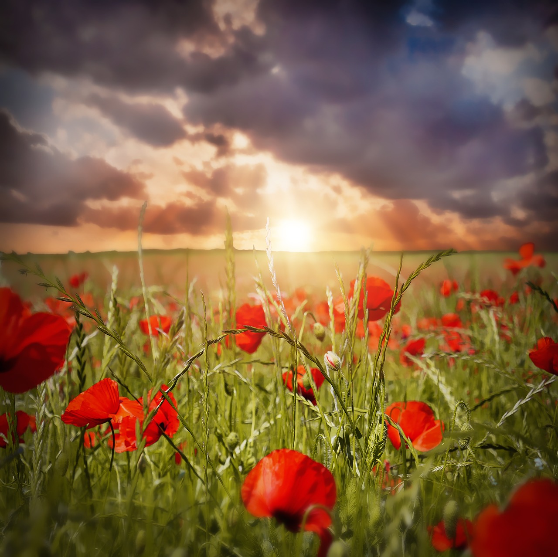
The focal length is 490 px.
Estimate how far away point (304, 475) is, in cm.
32.0
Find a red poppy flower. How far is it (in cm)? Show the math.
Position in the image: (137, 414)
Edge pixels: (109, 440), (175, 405)
Size in the image = √((175 - 109)² + (440 - 405)²) = 75 px
True size ≈ 6.4 cm
Depth = focal length × true size / size in the image = 490 × 6.4 / 75 = 41.8 cm
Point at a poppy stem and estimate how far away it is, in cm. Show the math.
Position in the image: (113, 446)
Edge pixels: (109, 473), (111, 419)
Size in the image = √((111 - 109)² + (473 - 419)²) = 54 px
True size ≈ 4.2 cm
Depth = focal length × true size / size in the image = 490 × 4.2 / 54 = 38.1 cm
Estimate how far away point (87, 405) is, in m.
0.38
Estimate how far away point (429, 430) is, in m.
0.46
